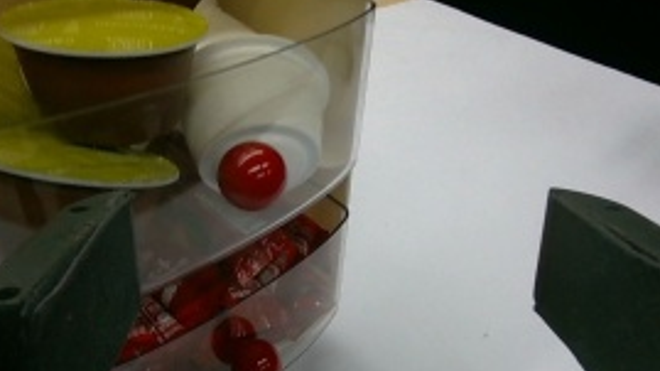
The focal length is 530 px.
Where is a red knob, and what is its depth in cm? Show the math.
Location: (251, 178)
Opposite edges: (228, 199), (276, 150)
Size in pixels = √((276 - 228)² + (199 - 150)²) = 69 px
Physical size ≈ 1.7 cm
Distance = focal length × physical size / size in pixels = 530 × 1.7 / 69 = 13.1 cm
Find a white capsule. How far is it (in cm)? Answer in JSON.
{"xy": [261, 111], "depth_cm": 14.6}
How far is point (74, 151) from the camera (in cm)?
12.3
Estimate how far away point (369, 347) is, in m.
0.255
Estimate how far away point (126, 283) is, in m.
0.091
